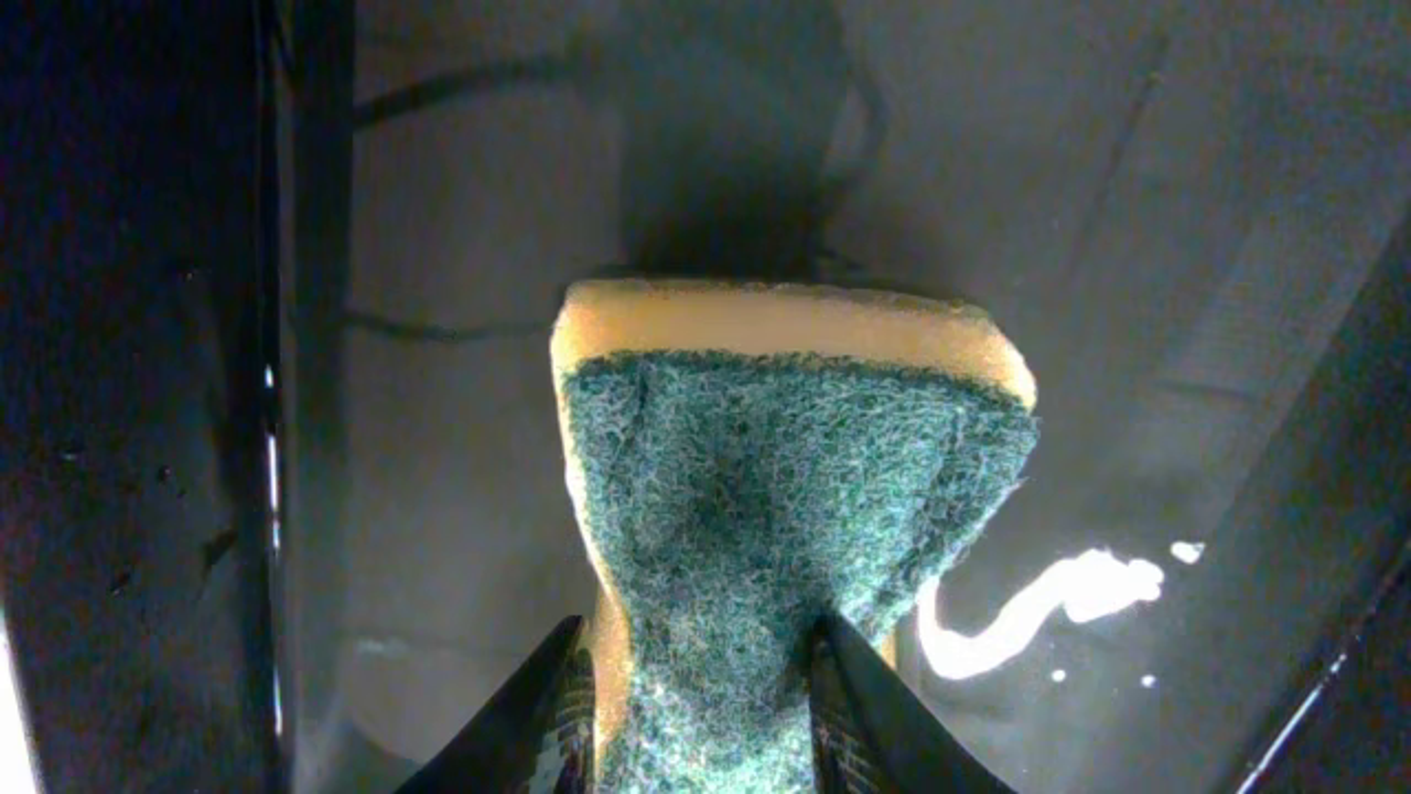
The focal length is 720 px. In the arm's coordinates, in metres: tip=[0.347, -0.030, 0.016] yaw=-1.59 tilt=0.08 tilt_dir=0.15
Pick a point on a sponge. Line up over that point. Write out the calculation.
Sponge: at (796, 508)
Going straight down, the gripper lands at: (701, 651)
Offset right in the image ≈ 0.011 m
Offset up in the image ≈ 0.024 m
Image right, in the arm's axes = (cos(yaw), sin(yaw)) = (cos(-1.59), sin(-1.59)) = (-0.019, -1.000)
Image up, in the arm's axes = (-sin(yaw), cos(yaw)) = (1.000, -0.019)
Move = offset right × image right + offset up × image up = 0.011 × (-0.019, -1.000) + 0.024 × (1.000, -0.019) = (0.024, -0.011) m
Goal = tip + move = (0.347, -0.030) + (0.024, -0.011) = (0.371, -0.041) m
Distance to move = √(0.024² + (-0.011)²) = 0.026 m
Lined up before the move (within 0.02 m)? 0.026 ≥ 0.02, so no
